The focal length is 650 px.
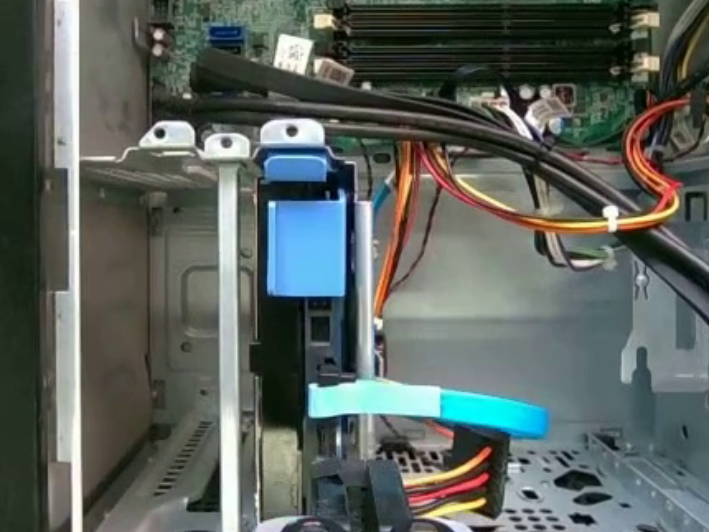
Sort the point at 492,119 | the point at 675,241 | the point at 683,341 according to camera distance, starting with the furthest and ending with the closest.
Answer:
1. the point at 683,341
2. the point at 492,119
3. the point at 675,241

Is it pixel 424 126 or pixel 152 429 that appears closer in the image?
pixel 424 126

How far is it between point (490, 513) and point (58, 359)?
12.7cm

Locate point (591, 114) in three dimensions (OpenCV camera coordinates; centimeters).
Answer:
(11.5, -7.4, 31.9)

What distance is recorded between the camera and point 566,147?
31.4 cm

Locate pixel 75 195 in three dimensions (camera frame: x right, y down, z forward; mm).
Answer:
(-72, -18, 163)

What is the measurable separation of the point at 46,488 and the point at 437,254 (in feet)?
0.720

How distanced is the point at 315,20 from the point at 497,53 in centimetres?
8.8

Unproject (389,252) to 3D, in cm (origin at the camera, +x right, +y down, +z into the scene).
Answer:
(1.4, -0.6, 26.9)

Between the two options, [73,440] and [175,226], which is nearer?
[73,440]

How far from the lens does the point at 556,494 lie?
0.915 feet

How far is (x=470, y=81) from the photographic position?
307 millimetres

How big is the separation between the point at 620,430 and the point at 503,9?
21.9 centimetres

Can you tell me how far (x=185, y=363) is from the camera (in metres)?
0.329

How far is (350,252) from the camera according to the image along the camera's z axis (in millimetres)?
187

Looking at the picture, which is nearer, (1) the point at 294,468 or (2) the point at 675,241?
(1) the point at 294,468

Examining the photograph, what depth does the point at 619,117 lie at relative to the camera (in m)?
0.320

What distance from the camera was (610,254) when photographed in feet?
0.989

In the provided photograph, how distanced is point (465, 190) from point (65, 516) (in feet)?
0.566

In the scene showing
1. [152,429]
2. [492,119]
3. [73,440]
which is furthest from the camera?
[152,429]

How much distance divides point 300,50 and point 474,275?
0.152 metres

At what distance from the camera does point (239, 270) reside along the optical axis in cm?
18.2

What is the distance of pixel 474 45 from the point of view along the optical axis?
0.310 meters
